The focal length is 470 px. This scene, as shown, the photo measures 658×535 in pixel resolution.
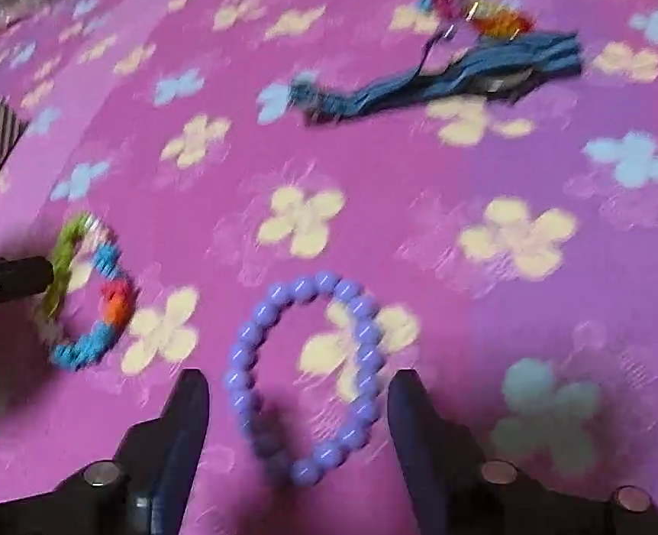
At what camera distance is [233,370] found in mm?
165

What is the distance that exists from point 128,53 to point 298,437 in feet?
1.20

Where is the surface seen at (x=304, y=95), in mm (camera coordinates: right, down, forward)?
(-12, -88, 231)

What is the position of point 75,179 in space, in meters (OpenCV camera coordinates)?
(-0.164, -0.057, 0.270)

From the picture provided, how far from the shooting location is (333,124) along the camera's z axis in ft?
0.76

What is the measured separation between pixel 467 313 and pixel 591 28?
0.21 m

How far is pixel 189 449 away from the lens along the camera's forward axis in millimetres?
91

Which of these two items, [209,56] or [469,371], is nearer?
[469,371]

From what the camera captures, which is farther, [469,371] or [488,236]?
[488,236]

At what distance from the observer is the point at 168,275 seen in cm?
20.3

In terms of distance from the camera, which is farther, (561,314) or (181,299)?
(181,299)

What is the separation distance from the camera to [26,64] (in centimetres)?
46.3

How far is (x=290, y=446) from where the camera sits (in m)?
0.15

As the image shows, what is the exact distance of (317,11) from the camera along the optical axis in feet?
1.02

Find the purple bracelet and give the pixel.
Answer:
(304, 377)

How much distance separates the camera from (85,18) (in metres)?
0.48

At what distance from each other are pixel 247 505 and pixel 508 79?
0.708 feet

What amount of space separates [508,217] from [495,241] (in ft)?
0.04
